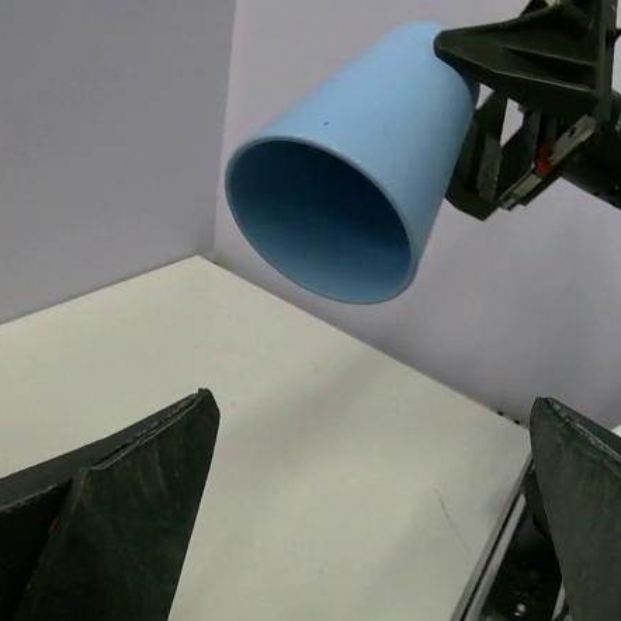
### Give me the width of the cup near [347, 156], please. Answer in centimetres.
It measures about 7.5 centimetres.

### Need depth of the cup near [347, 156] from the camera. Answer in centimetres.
That's 19.1 centimetres.

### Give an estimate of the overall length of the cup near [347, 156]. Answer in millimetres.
Approximately 122 millimetres.

